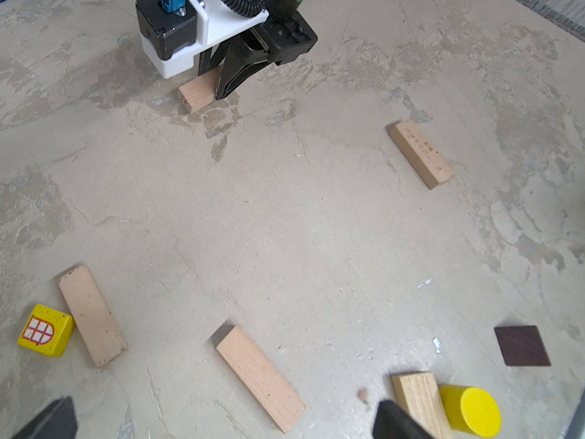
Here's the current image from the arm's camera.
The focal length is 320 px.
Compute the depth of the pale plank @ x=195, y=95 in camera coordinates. 12.2 in
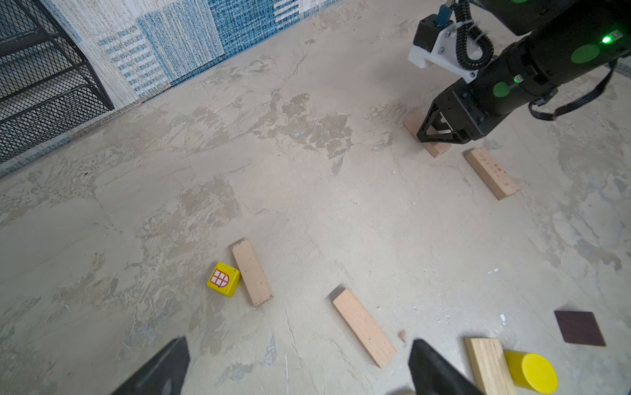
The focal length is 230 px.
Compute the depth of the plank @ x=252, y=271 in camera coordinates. 11.2 in
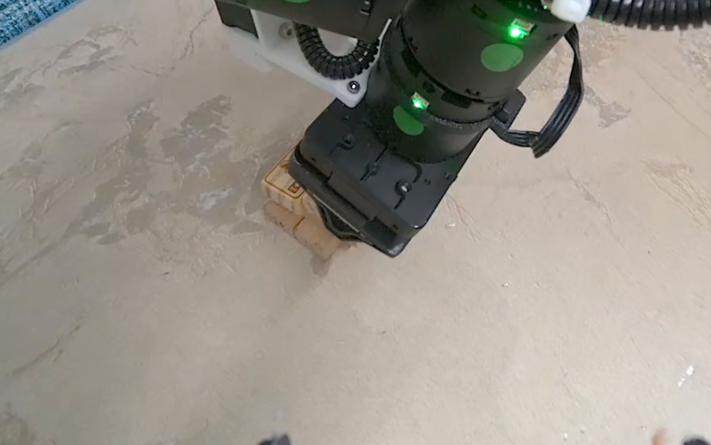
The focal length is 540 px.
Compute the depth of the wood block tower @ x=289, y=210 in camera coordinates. 14.3 in
